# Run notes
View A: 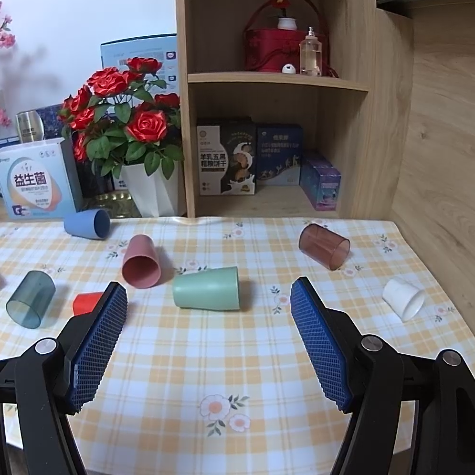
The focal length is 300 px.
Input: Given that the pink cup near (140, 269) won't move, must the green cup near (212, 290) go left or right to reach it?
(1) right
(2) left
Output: (2) left
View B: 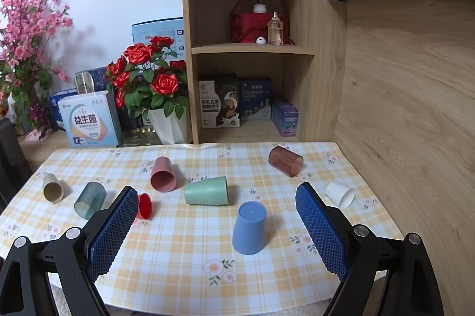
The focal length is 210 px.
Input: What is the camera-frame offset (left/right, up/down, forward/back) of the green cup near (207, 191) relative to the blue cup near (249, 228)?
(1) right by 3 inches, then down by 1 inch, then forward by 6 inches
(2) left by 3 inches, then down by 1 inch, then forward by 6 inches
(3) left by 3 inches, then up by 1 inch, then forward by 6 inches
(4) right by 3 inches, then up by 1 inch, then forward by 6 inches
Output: (3) left by 3 inches, then up by 1 inch, then forward by 6 inches
